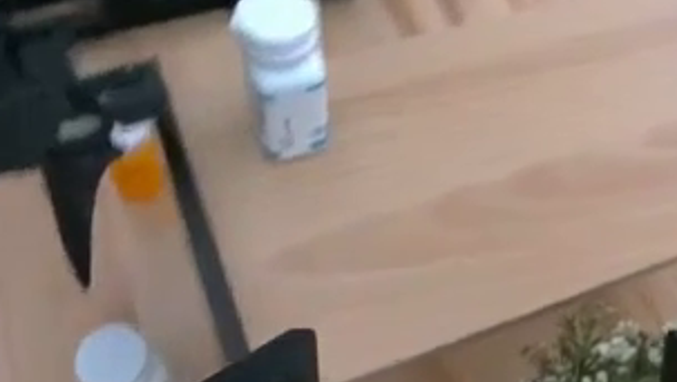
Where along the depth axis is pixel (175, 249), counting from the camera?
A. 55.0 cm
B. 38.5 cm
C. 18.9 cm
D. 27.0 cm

A.

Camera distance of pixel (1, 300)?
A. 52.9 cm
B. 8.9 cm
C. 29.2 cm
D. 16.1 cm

A.

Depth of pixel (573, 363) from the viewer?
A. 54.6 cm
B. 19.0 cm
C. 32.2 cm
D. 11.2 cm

C.

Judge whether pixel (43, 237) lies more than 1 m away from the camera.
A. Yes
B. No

B.

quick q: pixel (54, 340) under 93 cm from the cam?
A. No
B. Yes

B.

